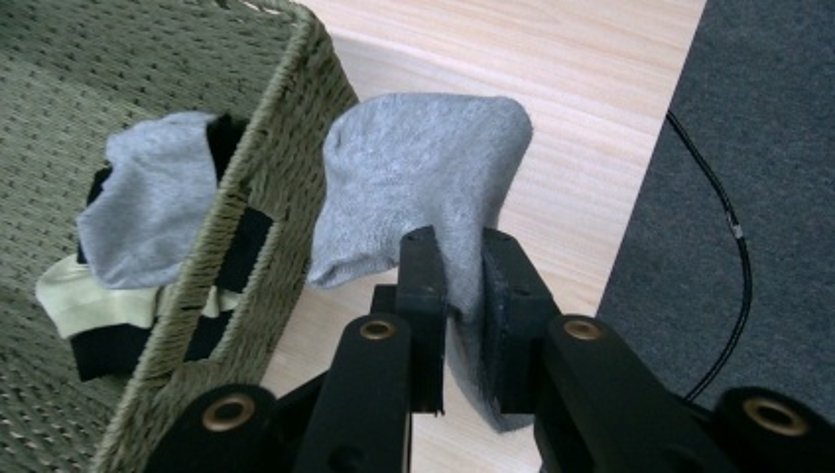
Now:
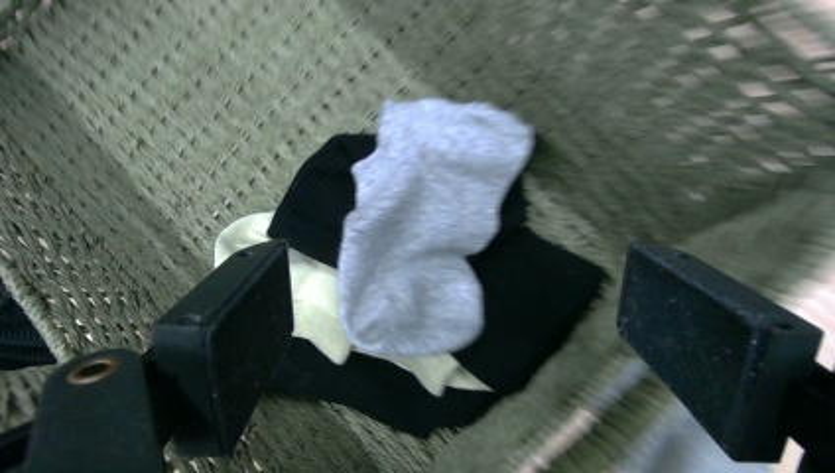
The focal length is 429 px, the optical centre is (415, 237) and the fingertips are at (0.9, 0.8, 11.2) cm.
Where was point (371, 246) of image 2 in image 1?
[106, 225]
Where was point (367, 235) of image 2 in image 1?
[95, 217]
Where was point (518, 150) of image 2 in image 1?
[198, 129]
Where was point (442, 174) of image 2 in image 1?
[158, 165]
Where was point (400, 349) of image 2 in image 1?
[142, 281]
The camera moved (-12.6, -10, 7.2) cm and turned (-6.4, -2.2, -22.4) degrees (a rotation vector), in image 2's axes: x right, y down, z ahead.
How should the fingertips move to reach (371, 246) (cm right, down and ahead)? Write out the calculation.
In image 1: (106, 225)
Lens distortion: small
Corrected for the turn = (106, 225) rotated by (6.4, 2.2, 22.4) degrees = (160, 65)
Shift in x = 160 - 371 = -211 px
Pixels from centre = 160 - 415 = -255 px
Depth = (focal length × move right - pixels from centre × move ahead) / shift = (429 × (-12.6) - (-255) × 7.2) / (-211) = (-5405.4 - (-1836)) / (-211) = -3569.4 / (-211) = 16.9 cm
Right of the camera = (x - centre x) × depth / focal length = (371 - 415) × 16.9 / 429 = -1.7 cm
Down from the camera = (y - centre y) × depth / focal length = (246 - 237) × 16.9 / 429 = 0.4 cm
From the fingertips = (right, down, depth) - fingertips = (-1.7, 0.4, 16.9) - (0.9, 0.8, 11.2) = (-2.6, -0.4, 5.7) cm
Is that point where the fingertips would close? no
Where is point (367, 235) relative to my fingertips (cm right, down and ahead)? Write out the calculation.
In image 1: (95, 217)
Lens distortion: small
Corrected for the turn = (95, 217) rotated by (6.4, 2.2, 22.4) degrees = (152, 53)
Shift in x = 152 - 367 = -215 px
Pixels from centre = 152 - 415 = -263 px
Depth = (focal length × move right - pixels from centre × move ahead) / shift = (429 × (-12.6) - (-263) × 7.2) / (-215) = (-5405.4 - (-1893.6)) / (-215) = -3511.8 / (-215) = 16.3 cm
Right of the camera = (x - centre x) × depth / focal length = (367 - 415) × 16.3 / 429 = -1.8 cm
Down from the camera = (y - centre y) × depth / focal length = (235 - 237) × 16.3 / 429 = -0.1 cm
From the fingertips = (right, down, depth) - fingertips = (-1.8, -0.1, 16.3) - (0.9, 0.8, 11.2) = (-2.7, -0.9, 5.1) cm
Is that point where the fingertips would close? no
